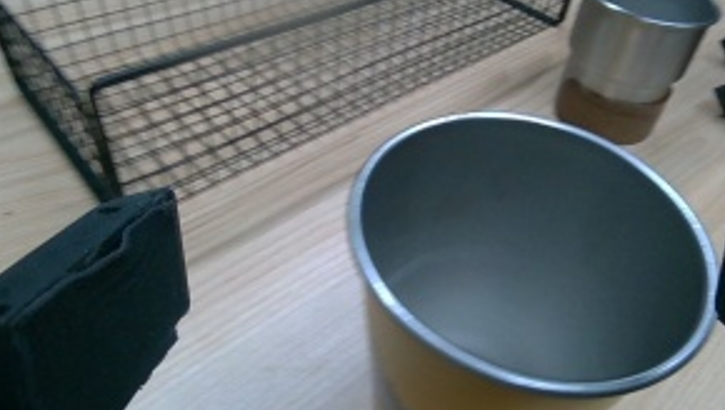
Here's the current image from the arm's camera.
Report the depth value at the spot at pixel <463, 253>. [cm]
18.6 cm.

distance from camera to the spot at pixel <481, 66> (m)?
0.385 m.

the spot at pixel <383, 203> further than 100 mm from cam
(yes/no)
Yes.

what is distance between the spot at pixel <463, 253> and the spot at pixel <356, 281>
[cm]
7.5 cm.

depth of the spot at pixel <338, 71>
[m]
0.367 m.

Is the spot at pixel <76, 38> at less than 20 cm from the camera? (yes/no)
No.

